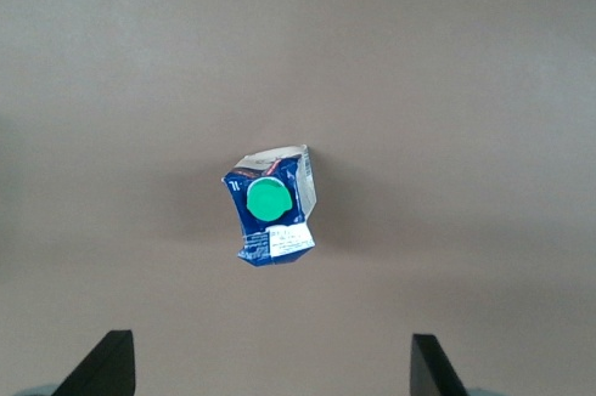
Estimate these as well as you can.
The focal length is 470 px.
Query: how far do I still have to push forward to be even with the green cap
a: 0.417 metres
b: 0.051 metres
c: 0.103 metres
d: 0.207 metres
Result: d
Query: If you want to line up with the green cap, is it a left or a right move?
a: left
b: right
Result: a
Query: Point the gripper at the green cap: going by the camera picture, up or down?
a: up
b: down
Result: a
